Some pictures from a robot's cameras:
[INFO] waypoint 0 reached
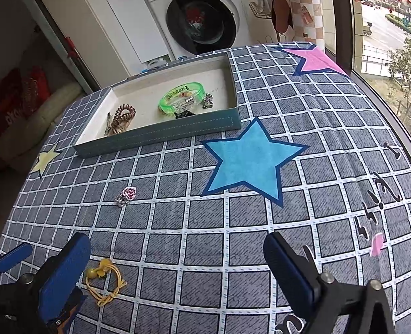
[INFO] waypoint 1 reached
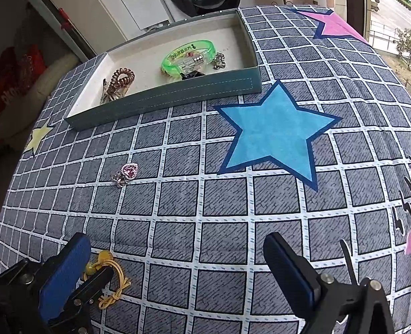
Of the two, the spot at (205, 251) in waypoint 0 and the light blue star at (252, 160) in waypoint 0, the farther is the light blue star at (252, 160) in waypoint 0.
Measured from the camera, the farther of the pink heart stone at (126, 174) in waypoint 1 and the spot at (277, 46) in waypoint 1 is the spot at (277, 46) in waypoint 1.
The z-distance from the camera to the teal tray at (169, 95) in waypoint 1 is 226 mm.
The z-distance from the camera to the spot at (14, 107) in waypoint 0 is 1379 mm.
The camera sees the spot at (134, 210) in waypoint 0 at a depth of 235 mm.
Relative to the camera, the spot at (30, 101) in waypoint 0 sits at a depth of 1197 mm.
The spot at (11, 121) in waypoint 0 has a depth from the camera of 1356 mm.
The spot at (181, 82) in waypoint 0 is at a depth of 406 mm.
